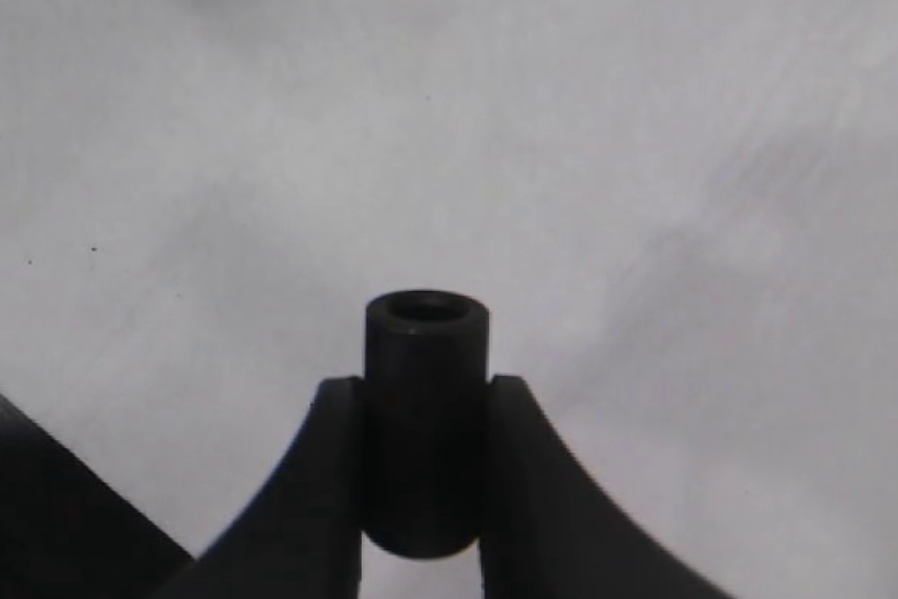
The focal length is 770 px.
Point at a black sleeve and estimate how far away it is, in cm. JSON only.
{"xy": [426, 403], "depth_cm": 10.4}
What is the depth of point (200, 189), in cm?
29.3
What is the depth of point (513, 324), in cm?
29.2
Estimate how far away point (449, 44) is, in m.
0.30
